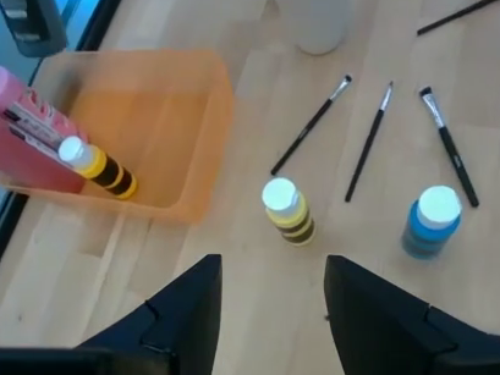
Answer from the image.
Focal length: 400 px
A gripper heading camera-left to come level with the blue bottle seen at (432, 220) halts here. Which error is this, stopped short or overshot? overshot
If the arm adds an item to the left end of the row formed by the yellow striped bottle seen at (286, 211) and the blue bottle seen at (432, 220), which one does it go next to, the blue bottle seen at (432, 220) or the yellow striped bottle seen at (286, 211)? the yellow striped bottle
